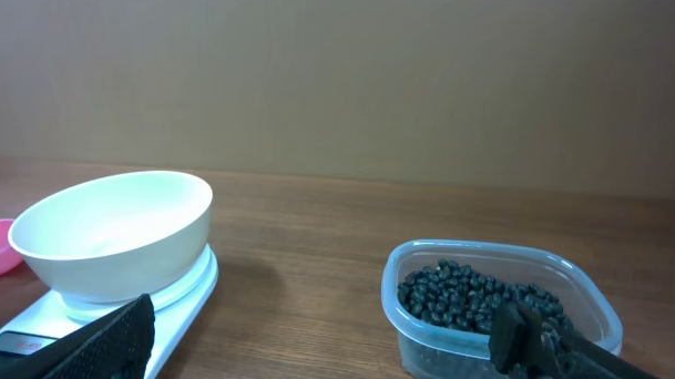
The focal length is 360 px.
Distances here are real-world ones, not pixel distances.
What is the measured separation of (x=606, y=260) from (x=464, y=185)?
9.12 inches

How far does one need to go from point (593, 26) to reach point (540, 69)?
0.079m

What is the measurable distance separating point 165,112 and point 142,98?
0.049 meters

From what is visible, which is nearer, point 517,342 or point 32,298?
point 517,342

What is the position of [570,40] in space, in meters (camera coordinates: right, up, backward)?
(0.325, 0.208, -0.504)

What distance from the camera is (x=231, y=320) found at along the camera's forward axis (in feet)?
1.112

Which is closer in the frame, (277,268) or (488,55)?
(277,268)

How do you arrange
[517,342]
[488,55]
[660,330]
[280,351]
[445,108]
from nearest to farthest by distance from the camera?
[517,342] < [280,351] < [660,330] < [488,55] < [445,108]

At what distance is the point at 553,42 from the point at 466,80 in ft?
0.405

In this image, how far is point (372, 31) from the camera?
53.9cm

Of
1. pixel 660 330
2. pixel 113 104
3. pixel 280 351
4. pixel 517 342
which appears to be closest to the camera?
pixel 517 342

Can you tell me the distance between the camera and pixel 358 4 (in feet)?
1.730

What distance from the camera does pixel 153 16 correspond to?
0.580 meters

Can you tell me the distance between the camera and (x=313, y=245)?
45.3 centimetres

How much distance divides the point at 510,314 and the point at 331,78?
53.1 cm

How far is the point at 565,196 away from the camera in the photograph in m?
0.574

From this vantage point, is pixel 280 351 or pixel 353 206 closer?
pixel 280 351

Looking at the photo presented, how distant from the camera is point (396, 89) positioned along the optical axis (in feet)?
1.865

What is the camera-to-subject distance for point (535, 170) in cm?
58.7

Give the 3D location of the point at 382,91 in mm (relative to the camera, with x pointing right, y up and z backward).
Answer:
(72, 156, -573)

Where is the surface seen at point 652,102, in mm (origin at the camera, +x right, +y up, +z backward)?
(450, 124, -519)

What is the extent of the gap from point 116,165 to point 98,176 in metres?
0.056

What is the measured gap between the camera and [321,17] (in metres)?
0.541
